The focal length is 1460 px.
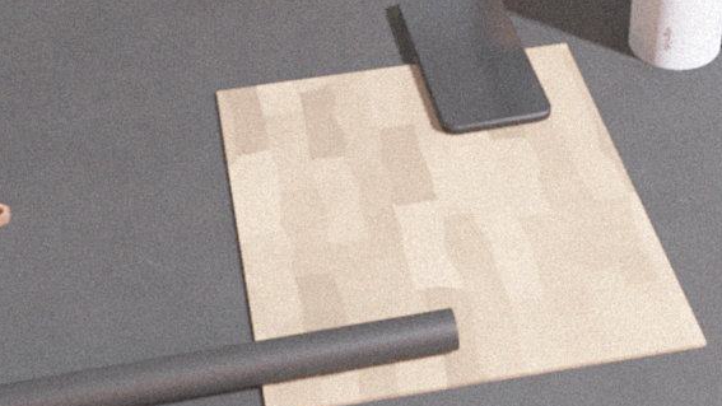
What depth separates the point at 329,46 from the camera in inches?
41.70

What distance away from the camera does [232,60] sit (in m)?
1.05

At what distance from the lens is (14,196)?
0.95 meters

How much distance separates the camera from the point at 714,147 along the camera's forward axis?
0.95 m

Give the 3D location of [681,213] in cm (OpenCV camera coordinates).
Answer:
(20.0, 0.6, 90.8)

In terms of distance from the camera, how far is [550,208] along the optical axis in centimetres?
91.4

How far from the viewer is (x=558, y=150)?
955 millimetres

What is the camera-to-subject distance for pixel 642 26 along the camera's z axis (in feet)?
3.32

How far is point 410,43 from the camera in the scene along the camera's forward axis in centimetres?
104.1

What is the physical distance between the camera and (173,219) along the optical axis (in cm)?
92.7

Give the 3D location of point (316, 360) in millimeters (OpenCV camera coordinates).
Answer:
(-24, 87, 802)
